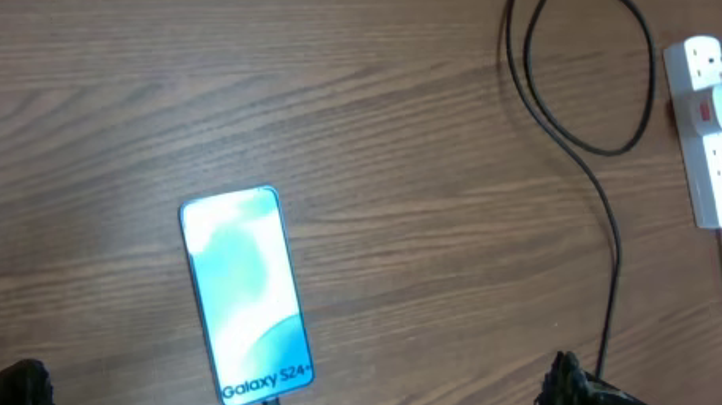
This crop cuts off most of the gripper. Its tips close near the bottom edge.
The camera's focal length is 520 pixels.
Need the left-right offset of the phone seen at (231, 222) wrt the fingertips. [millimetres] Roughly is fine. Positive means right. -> -55
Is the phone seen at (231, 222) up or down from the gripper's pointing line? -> down
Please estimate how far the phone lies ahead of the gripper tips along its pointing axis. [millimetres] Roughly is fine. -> 274
